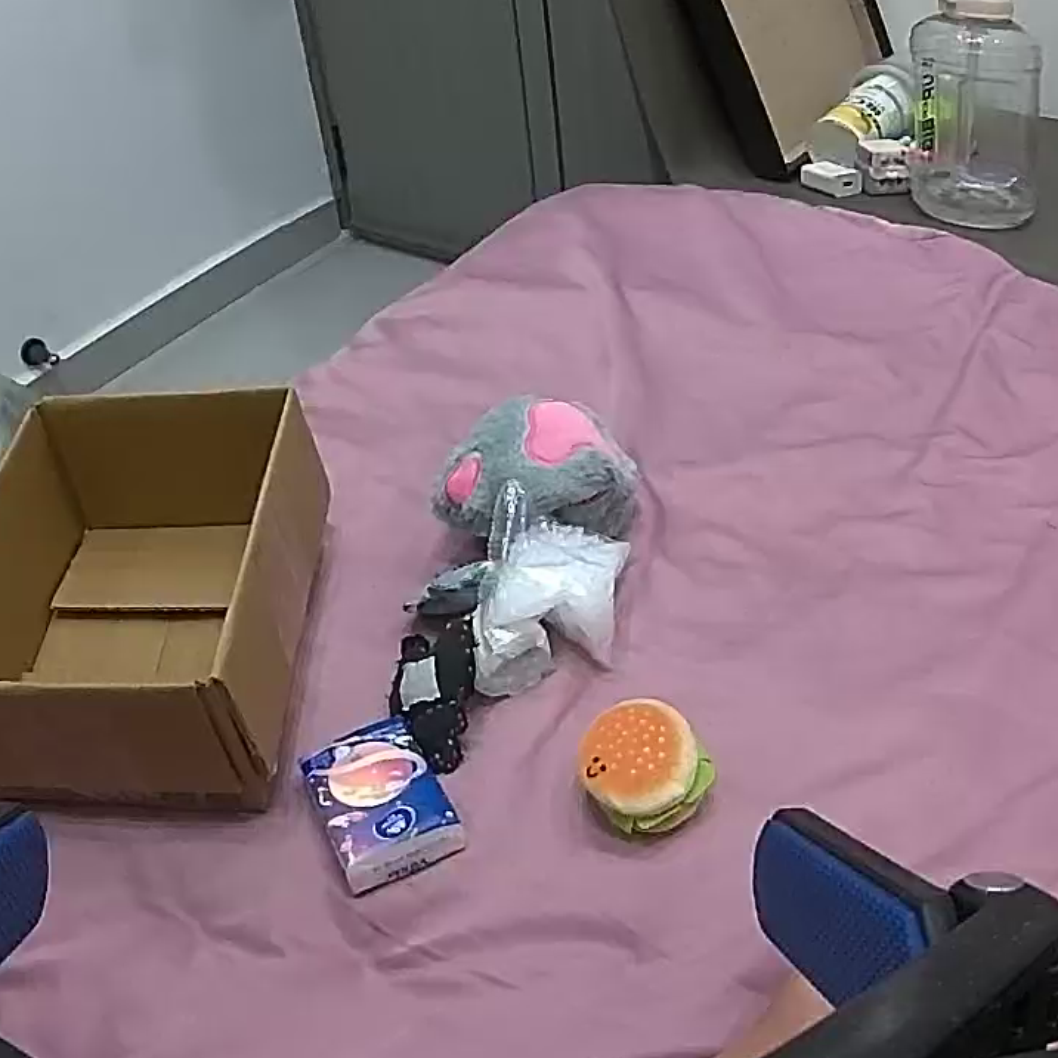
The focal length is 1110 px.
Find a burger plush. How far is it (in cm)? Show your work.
Location: (647, 770)
Endpoints: (590, 798), (697, 737)
Size in pixels = √((697 − 590)² + (798 − 737)²) = 123 px
Real size ≈ 4.8 cm
Distance from the camera = focal length × real size ÷ size in pixels = 1110 × 4.8 ÷ 123 = 43.3 cm
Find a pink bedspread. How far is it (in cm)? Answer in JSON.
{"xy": [993, 569], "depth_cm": 48.5}
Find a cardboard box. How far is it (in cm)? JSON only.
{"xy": [114, 622], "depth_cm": 56.9}
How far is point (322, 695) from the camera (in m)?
0.52
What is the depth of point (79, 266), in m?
1.58
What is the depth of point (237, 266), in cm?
178.7
